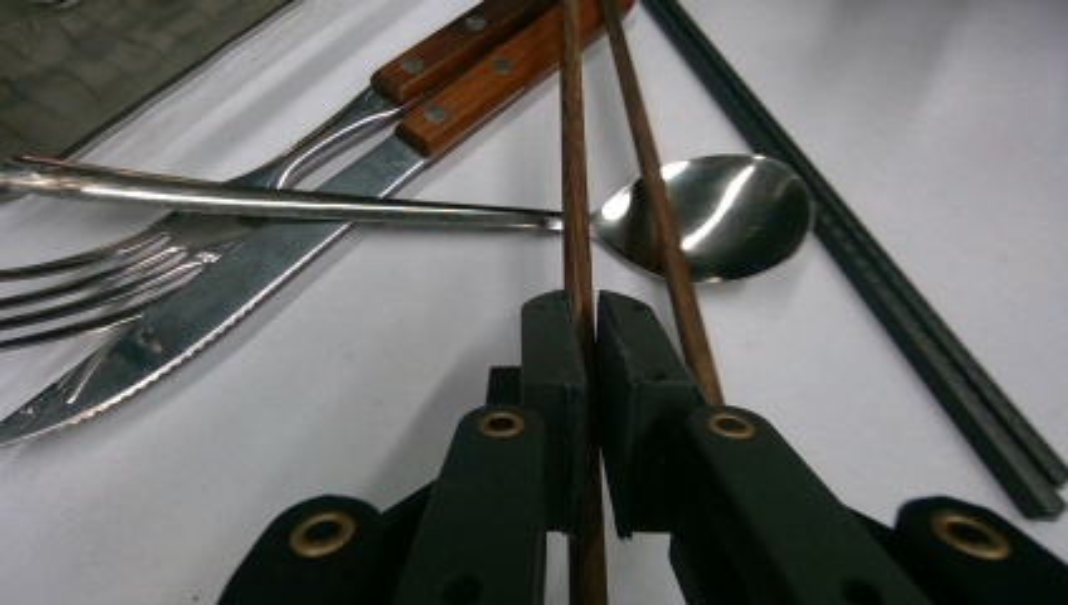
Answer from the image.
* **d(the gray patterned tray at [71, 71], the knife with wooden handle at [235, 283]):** 65 millimeters
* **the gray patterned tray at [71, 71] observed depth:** 128 millimeters
